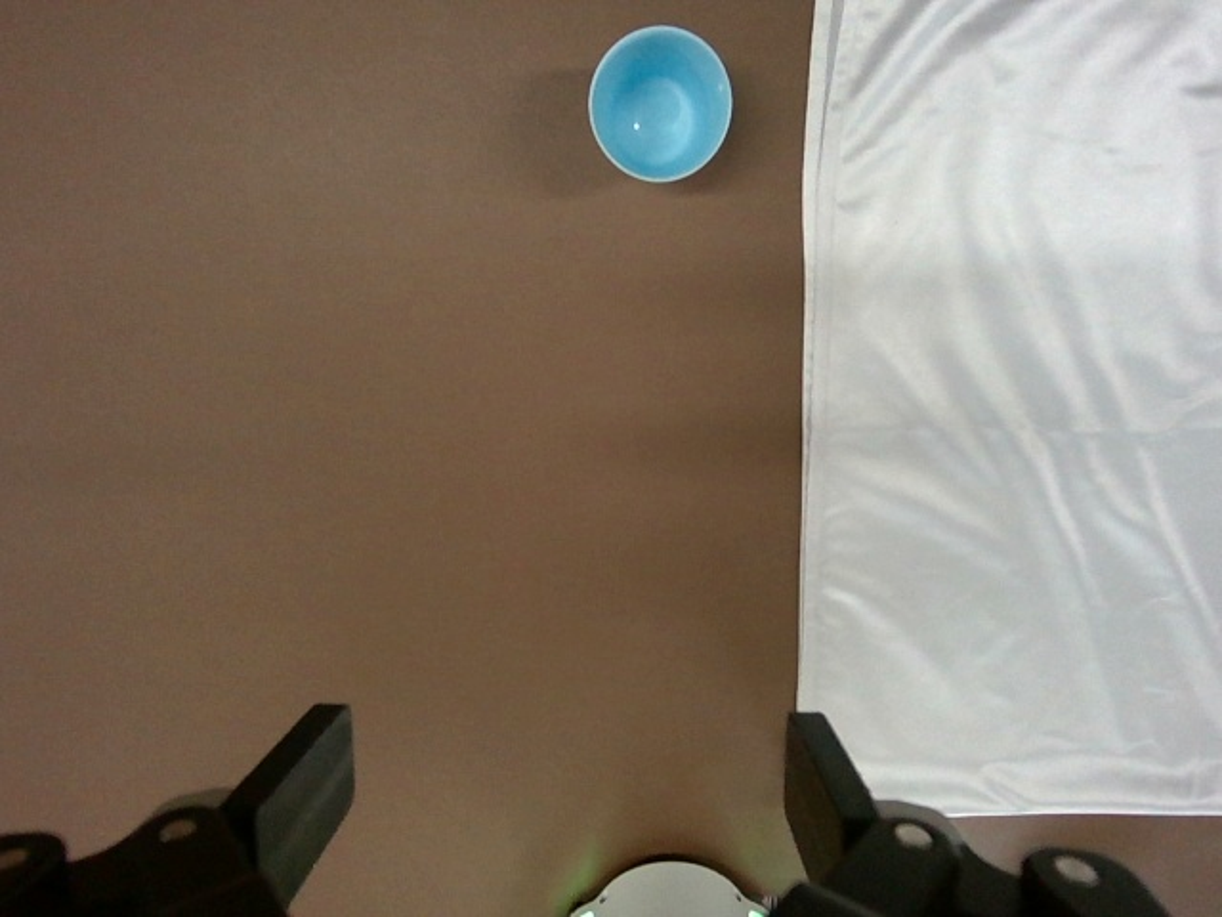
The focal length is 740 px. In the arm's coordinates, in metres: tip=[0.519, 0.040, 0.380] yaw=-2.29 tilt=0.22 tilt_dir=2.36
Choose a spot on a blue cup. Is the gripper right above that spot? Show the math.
Blue cup: at (659, 86)
Spot straight below the gripper: (608, 392)
Error right in the picture ≈ 0.036 m
Error up in the picture ≈ 0.196 m
Picture right, in the arm's axes = (cos(yaw), sin(yaw)) = (cos(-2.29), sin(-2.29)) = (-0.659, -0.752)
Picture up, in the arm's axes = (-sin(yaw), cos(yaw)) = (0.752, -0.659)
Move = error right * picture right + error up * picture up = 0.036 * (-0.659, -0.752) + 0.196 * (0.752, -0.659) = (0.124, -0.156) m
Goal = tip + move = (0.519, 0.040) + (0.124, -0.156) = (0.643, -0.116) m
Distance to move = sqrt(0.124^2 + (-0.156)^2) = 0.199 m
Lined up (within 0.02 m)? 0.199 >= 0.02, so no
